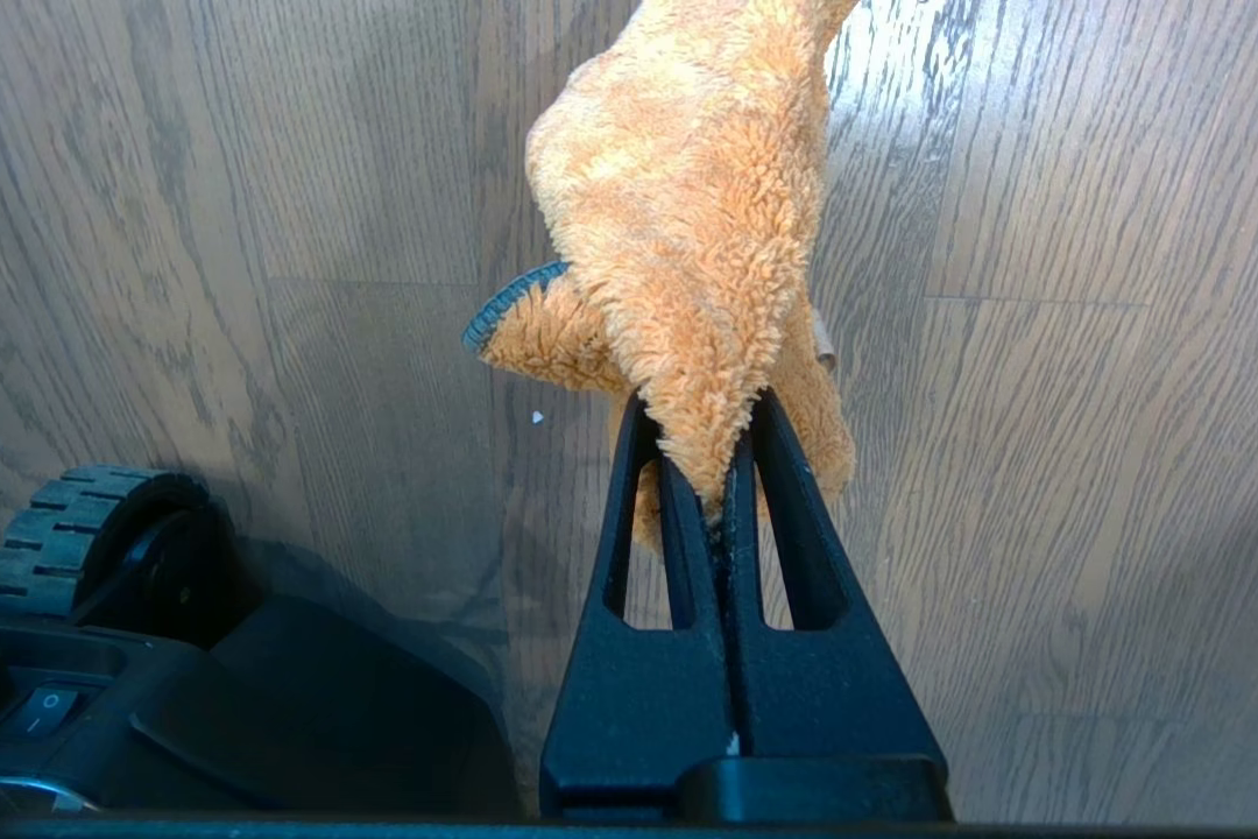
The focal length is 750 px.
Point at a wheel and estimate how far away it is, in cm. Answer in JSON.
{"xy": [70, 534], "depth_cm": 39.7}
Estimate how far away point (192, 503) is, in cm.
47.3
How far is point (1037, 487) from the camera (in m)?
0.454
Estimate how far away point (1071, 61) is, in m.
0.351
